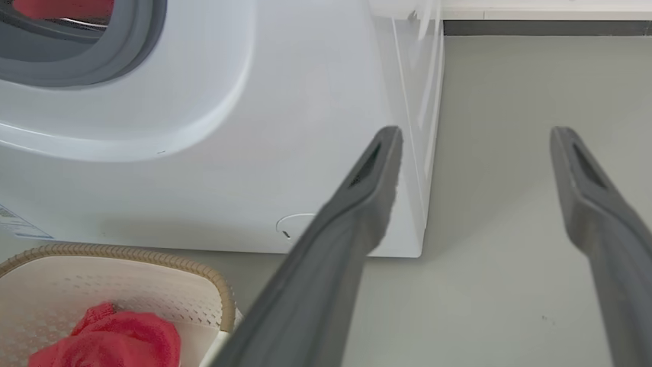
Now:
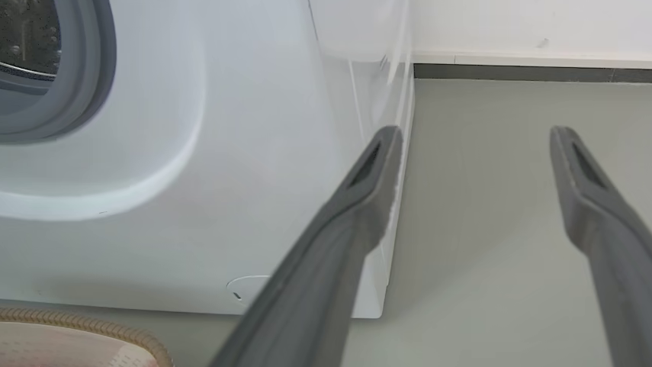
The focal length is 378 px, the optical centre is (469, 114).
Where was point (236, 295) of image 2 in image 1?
[286, 234]
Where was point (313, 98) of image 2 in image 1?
[357, 31]
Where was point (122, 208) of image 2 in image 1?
[178, 149]
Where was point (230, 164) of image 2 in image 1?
[279, 101]
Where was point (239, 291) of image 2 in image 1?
[288, 230]
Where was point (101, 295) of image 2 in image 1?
[161, 236]
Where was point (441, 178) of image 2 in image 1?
[472, 131]
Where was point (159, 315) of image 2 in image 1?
[214, 255]
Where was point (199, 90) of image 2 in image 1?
[248, 25]
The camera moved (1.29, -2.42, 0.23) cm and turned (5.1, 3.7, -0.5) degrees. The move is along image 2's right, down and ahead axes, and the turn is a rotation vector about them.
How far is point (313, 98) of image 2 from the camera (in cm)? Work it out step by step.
Same point in image 1: (357, 31)
Lens distortion: small
With the camera's turn undone = (357, 31) rotated by (-5.1, -3.7, 0.5) degrees = (332, 63)
Disparity in y = 63 - 98 = -35 px
Pixels from centre = 63 - 114 = -51 px
Depth = (focal length * move down - pixels from centre * move ahead) / disparity = (378 * (-2.42) - (-51) * 0.23) / (-35) = (-914.76 - (-11.73)) / (-35) = -903.03 / (-35) = 25.8 cm
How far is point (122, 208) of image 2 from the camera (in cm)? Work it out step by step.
Same point in image 1: (178, 149)
Lens distortion: too large to triangulate
Depth by eye ~ 33.1 cm
